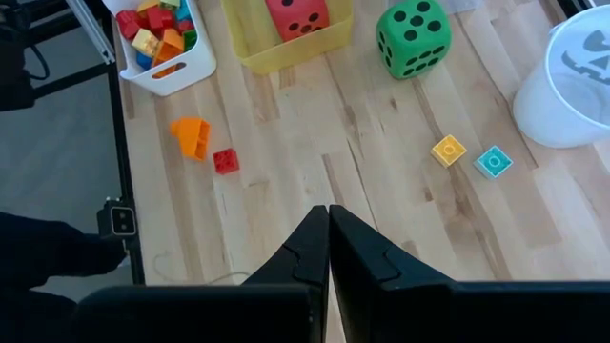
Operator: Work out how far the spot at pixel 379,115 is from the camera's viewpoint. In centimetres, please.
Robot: 47.0 centimeters
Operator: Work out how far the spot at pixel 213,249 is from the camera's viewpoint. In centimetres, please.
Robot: 47.1 centimeters
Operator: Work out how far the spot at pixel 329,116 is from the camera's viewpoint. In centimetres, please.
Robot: 48.4 centimeters
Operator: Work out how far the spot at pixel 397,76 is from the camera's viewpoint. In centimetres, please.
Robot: 46.2 centimeters
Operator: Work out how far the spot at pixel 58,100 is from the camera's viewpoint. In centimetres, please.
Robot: 166.6 centimeters
